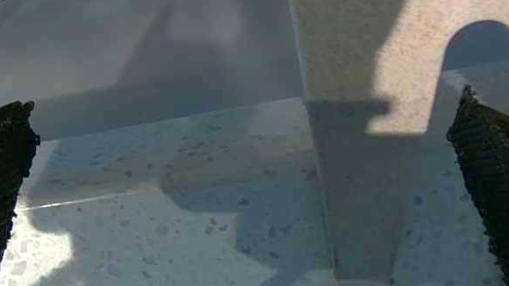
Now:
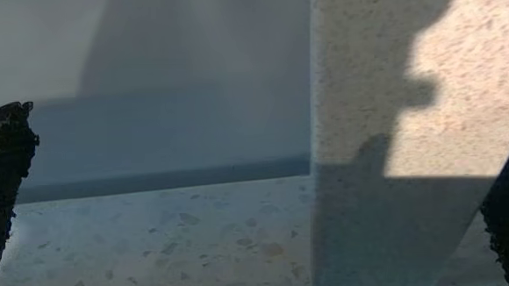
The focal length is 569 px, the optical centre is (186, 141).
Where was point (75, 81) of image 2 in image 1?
[118, 77]
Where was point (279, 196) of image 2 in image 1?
[285, 109]
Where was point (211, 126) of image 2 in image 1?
[233, 95]
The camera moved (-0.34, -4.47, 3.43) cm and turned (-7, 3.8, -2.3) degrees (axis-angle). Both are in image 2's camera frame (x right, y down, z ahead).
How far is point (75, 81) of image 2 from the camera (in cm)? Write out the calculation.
Match in image 1: (118, 77)
Lens distortion: small
Corrected for the turn = (118, 77) rotated by (7, -3.8, 2.3) degrees = (82, 1)
Shift in y = 1 - 81 = -80 px
Pixels from centre = 1 - 141 = -140 px
Depth = (focal length * move down - pixels from centre * move ahead) / shift = (569 * (-4.47) - (-140) * 3.43) / (-80) = (-2543.43 - (-480.2)) / (-80) = -2063.23 / (-80) = 25.8 cm
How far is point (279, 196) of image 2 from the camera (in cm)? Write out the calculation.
Match in image 1: (285, 109)
Lens distortion: small
Corrected for the turn = (285, 109) rotated by (7, -3.8, 2.3) degrees = (250, 42)
Shift in y = 42 - 196 = -154 px
Pixels from centre = 42 - 141 = -99 px
Depth = (focal length * move down - pixels from centre * move ahead) / shift = (569 * (-4.47) - (-99) * 3.43) / (-154) = (-2543.43 - (-339.57)) / (-154) = -2203.86 / (-154) = 14.3 cm
